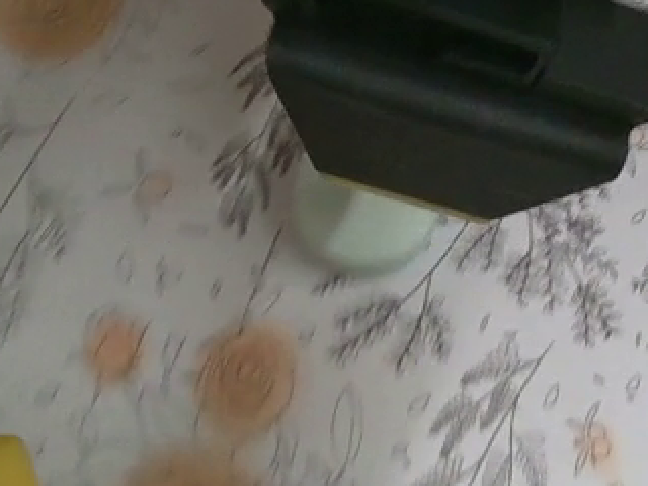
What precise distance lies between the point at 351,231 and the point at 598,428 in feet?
0.29

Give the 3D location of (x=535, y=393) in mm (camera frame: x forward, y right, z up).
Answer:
(219, 59, -42)

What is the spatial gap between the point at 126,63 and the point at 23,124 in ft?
0.12

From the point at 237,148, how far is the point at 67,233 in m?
0.06

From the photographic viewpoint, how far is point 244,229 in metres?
0.24

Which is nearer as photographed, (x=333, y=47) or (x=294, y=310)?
(x=333, y=47)

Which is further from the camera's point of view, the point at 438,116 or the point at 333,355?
the point at 333,355

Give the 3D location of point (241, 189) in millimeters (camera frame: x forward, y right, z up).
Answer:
(243, -24, 17)

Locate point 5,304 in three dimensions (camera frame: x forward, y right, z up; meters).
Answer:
(0.238, -0.090, -0.017)

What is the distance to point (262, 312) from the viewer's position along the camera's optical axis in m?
0.23

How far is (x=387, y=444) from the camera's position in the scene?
21.8 cm

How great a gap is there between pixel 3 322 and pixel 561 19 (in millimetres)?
187

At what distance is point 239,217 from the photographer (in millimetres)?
241

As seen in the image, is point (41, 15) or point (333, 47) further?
point (41, 15)

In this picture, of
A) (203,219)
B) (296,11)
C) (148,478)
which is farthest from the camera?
(203,219)

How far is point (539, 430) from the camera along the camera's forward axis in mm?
216

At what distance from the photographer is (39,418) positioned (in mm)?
228

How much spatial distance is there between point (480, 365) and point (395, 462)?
0.04 m

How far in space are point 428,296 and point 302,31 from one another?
126 mm

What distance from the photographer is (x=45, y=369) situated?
0.761ft

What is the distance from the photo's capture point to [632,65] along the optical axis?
0.12 meters

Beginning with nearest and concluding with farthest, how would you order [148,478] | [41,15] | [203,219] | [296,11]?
1. [296,11]
2. [148,478]
3. [203,219]
4. [41,15]

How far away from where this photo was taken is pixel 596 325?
22.3cm
